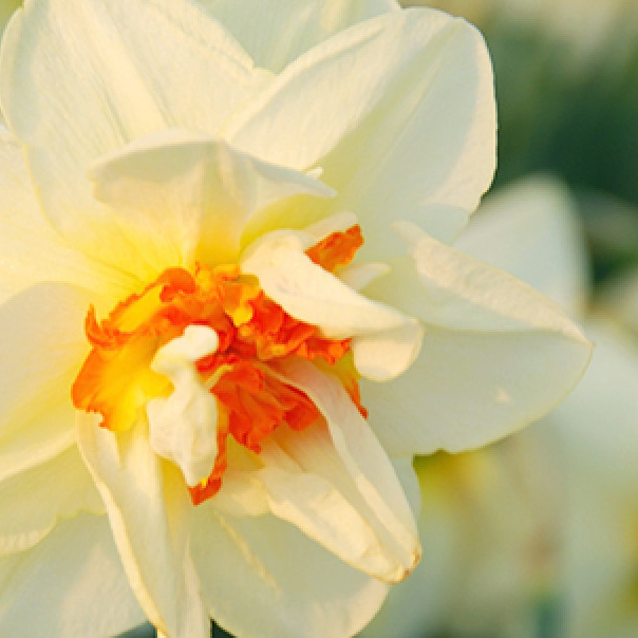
1. how wide the orange frilly center at pixel (230, 359) is? No need to be exact. Reply in plain English.
My estimate is 3 cm.
2. What distance is the white petal at pixel (109, 69) from the camera at? No need to be exact. Reply in plain English.
It's 23 cm away.
3. Give me the depth of the orange frilly center at pixel (230, 359). No need to be exact. Reply in plain English.
Somewhere near 22 cm.
4. how far away is the inner white petaloid segment at pixel (334, 299) from the camera in this shot
No need to be exact. Reply in plain English.
Depth: 21 cm.
